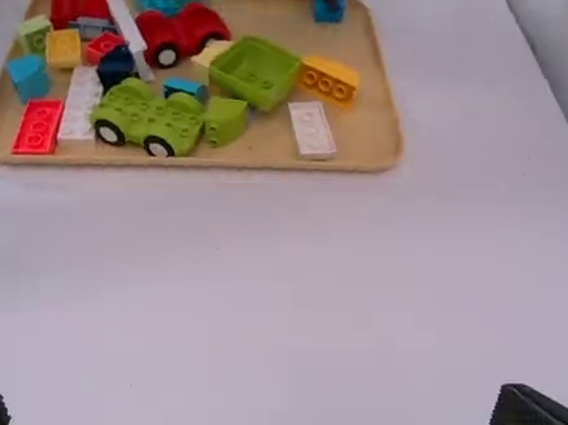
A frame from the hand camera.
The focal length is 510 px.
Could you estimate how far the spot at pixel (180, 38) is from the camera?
50.6 cm
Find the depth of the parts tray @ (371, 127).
48.9 cm
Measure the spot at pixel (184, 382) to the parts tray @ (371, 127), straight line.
29.0 cm
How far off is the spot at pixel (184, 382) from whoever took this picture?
33.0 cm
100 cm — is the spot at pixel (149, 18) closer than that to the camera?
yes
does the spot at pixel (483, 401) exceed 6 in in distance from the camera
yes
